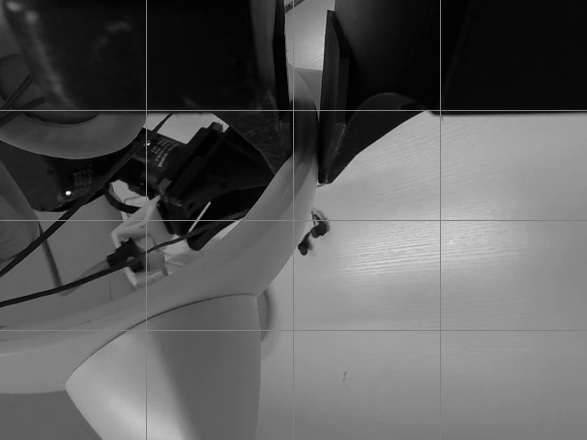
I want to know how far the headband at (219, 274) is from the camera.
3.5 inches.
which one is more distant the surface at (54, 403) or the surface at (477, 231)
The surface at (54, 403).
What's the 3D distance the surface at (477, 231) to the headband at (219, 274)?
14.9 inches.
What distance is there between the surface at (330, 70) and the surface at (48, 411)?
30.6 inches.
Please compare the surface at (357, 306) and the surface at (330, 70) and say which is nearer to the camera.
The surface at (330, 70).
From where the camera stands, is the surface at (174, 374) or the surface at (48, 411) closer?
The surface at (174, 374).
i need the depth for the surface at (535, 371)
15.3 inches.
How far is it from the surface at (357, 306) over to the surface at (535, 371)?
8.3 inches.
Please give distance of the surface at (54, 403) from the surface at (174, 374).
29.1 inches.
